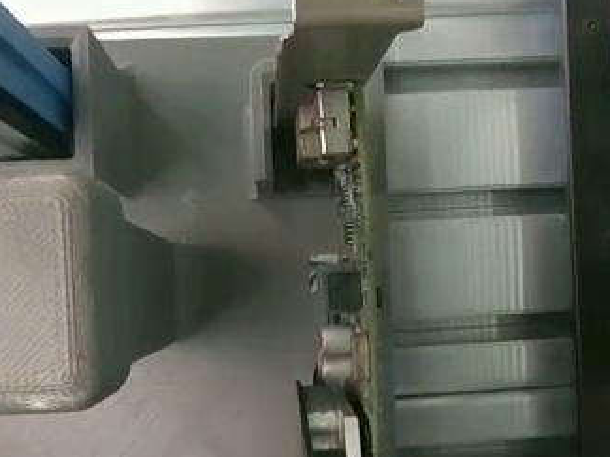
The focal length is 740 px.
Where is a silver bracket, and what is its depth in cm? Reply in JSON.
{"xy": [347, 17], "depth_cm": 10.4}
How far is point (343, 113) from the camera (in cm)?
14.5
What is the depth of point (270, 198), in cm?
22.4
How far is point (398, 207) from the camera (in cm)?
23.3
